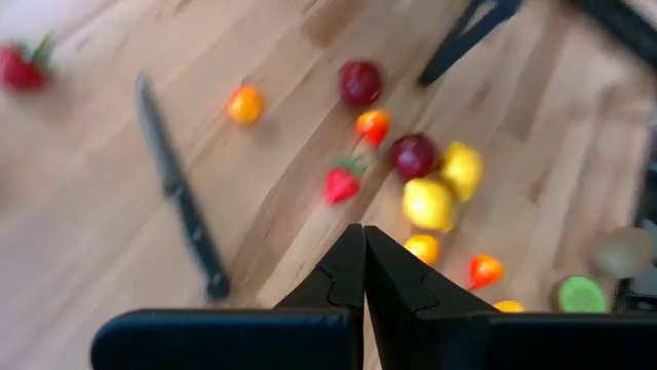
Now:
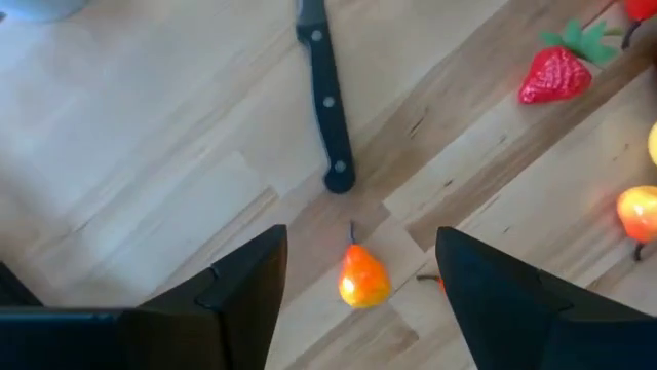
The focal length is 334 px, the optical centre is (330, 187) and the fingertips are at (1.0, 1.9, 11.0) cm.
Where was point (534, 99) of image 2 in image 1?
[334, 201]
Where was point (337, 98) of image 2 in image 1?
[202, 230]
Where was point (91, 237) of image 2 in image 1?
out of view
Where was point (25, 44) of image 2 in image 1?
out of view
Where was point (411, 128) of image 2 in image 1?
[264, 237]
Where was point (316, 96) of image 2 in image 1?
[189, 231]
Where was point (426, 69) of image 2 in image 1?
[264, 195]
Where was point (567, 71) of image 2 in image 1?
[345, 181]
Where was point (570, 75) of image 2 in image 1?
[347, 183]
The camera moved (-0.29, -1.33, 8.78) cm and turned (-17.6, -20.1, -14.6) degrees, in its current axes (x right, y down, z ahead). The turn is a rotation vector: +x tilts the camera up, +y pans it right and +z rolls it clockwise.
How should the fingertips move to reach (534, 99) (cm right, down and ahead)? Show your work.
Match in image 1: (334, 201)
Lens distortion: small
Corrected for the turn = (334, 201) rotated by (17.6, 20.1, 14.6) degrees = (469, 111)
Parallax in x = 469 - 534 = -65 px
Pixels from centre = 469 - 330 = 139 px
Depth = (focal length · move right - pixels from centre · move ahead) / parallax = (334 · (-0.29) - 139 · 8.78) / (-65) = (-96.86 - 1220.42) / (-65) = -1317.28 / (-65) = 20.3 cm
Right of the camera ≈ 12.6 cm
Down from the camera ≈ -5.4 cm
Offset = (right, down, depth) - fingertips = (12.6, -5.4, 20.3) - (1.0, 1.9, 11.0) = (11.6, -7.3, 9.3) cm
If I closed now, would that point be between the fingertips? no
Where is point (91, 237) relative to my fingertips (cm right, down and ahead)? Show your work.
Match in image 1: out of view, so can't triangulate
Depth ≈ 21.9 cm
Right of the camera ≈ -15.9 cm
Down from the camera ≈ 3.4 cm
Offset = (right, down, depth) - fingertips = (-15.9, 3.4, 21.9) - (1.0, 1.9, 11.0) = (-16.9, 1.5, 10.9) cm
If I closed now, would that point be between the fingertips? no
